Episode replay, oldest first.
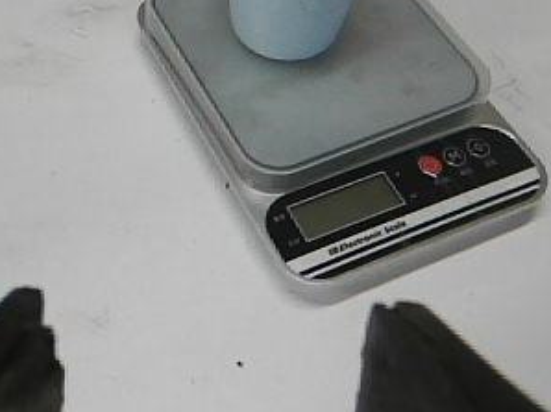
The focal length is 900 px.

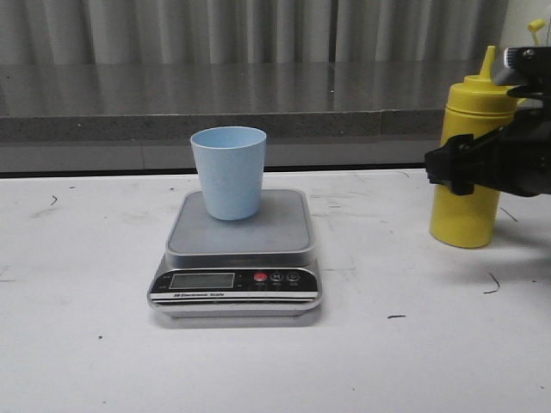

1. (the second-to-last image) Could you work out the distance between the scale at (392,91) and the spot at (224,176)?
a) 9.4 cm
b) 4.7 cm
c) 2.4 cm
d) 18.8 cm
a)
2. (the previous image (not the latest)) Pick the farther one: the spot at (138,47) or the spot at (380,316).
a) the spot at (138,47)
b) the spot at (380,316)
a)
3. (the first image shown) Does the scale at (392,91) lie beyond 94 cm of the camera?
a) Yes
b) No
b)
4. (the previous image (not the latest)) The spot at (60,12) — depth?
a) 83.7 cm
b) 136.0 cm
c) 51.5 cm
c)
